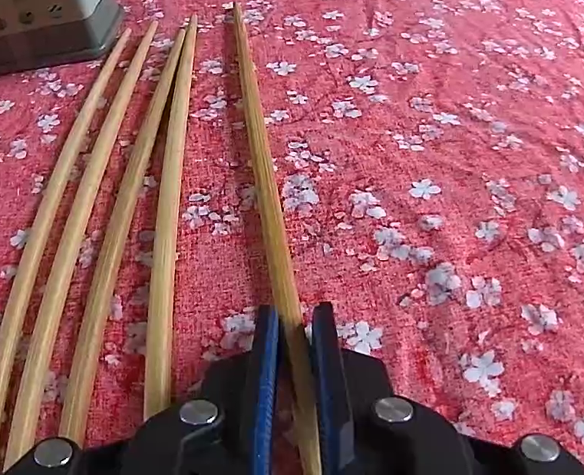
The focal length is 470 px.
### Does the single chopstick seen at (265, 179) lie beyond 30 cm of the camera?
no

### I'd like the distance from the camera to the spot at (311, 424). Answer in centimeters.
I'd estimate 11.0 cm.

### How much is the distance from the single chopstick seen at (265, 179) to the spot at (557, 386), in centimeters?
The distance is about 11.4 cm.

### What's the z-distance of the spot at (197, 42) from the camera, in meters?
0.221 m, roughly.

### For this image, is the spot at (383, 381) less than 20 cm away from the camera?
yes

